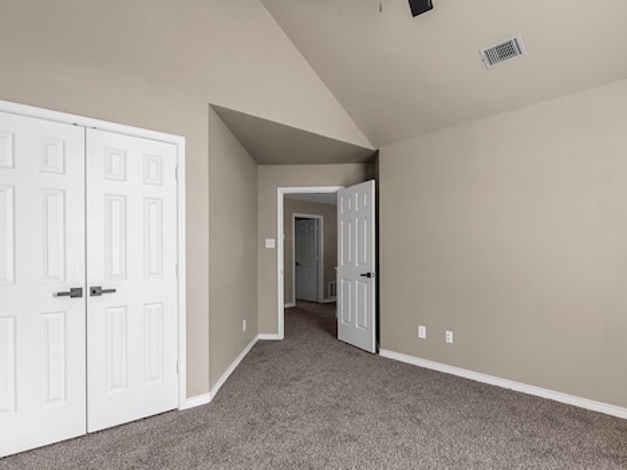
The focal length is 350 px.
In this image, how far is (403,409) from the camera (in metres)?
2.63

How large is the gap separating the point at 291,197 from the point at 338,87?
3736 mm

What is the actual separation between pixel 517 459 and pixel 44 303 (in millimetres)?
2963

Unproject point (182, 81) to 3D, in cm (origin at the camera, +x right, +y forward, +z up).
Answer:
(-99, 264, 116)

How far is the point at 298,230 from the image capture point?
817cm

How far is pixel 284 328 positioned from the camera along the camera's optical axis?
16.9ft

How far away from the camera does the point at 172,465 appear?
193 centimetres

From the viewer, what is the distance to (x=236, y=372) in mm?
3399

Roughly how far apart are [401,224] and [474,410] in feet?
6.26

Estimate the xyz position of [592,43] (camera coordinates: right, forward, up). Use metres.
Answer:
(1.84, 2.32, 1.26)

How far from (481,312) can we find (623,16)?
2.32 meters

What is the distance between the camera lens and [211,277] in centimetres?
290

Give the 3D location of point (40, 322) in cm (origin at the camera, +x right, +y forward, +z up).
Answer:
(-167, 211, -53)

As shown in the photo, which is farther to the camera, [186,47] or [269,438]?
[186,47]

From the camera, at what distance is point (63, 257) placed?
7.18 feet

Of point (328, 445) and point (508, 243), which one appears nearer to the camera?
point (328, 445)

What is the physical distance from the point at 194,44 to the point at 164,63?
0.96 feet

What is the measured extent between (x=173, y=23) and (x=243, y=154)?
1525mm

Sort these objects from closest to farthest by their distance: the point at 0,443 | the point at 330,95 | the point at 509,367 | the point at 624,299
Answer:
the point at 0,443 < the point at 624,299 < the point at 509,367 < the point at 330,95

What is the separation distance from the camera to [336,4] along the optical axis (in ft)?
8.77

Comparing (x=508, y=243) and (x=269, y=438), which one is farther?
(x=508, y=243)

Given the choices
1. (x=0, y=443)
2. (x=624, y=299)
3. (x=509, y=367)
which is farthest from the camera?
(x=509, y=367)

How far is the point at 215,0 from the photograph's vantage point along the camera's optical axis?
2676 millimetres
